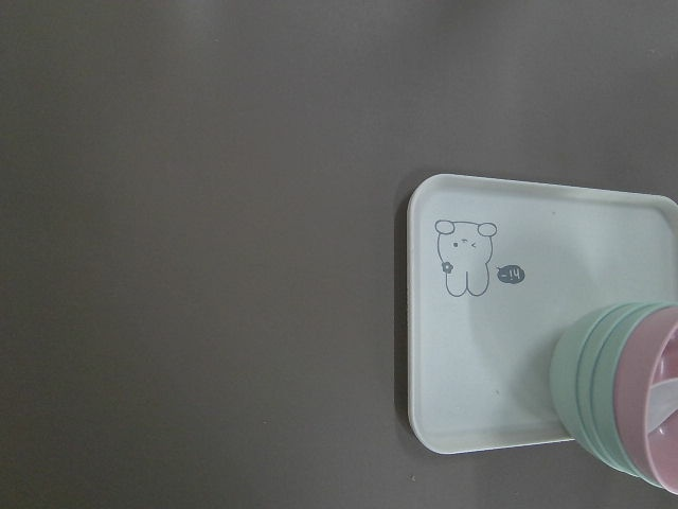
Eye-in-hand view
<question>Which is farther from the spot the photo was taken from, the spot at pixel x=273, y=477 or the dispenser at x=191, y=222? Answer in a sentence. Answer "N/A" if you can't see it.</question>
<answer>N/A</answer>
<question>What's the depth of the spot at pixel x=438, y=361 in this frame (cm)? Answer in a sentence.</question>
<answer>That's 39.5 cm.</answer>
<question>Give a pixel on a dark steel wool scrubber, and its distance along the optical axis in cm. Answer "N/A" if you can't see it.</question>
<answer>N/A</answer>
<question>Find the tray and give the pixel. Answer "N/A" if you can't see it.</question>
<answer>x=477, y=372</answer>
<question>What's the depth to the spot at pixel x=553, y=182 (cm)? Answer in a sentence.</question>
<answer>The depth is 44.7 cm.</answer>
